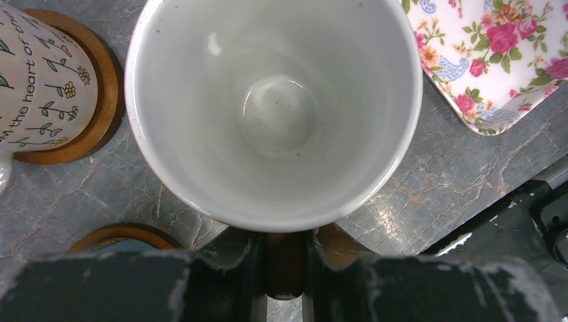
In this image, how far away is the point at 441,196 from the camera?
0.787ft

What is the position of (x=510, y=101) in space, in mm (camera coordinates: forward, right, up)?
(233, 180, 49)

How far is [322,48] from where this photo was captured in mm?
111

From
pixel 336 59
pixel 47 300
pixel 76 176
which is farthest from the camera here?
pixel 76 176

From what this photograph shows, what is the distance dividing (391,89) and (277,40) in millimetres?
53

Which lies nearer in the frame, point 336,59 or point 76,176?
point 336,59

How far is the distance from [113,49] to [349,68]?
198mm

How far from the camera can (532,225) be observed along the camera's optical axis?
24.6 cm

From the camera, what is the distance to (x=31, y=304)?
0.031m

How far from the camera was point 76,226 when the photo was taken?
0.740 feet

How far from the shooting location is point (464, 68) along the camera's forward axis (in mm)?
230

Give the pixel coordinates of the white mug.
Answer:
[278,107]

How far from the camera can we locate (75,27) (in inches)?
8.05

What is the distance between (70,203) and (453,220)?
0.310 metres

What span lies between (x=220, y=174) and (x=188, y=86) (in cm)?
3.3

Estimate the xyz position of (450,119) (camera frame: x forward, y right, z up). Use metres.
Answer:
(0.236, 0.132, 0.035)

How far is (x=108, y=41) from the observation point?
0.217 meters

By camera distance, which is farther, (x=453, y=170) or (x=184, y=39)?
(x=453, y=170)
